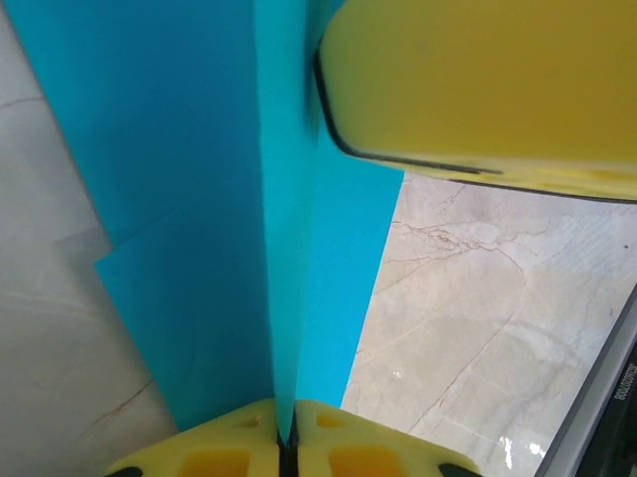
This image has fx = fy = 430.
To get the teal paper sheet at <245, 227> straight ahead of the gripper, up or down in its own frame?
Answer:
up
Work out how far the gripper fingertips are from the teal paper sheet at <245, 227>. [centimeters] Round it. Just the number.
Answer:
4
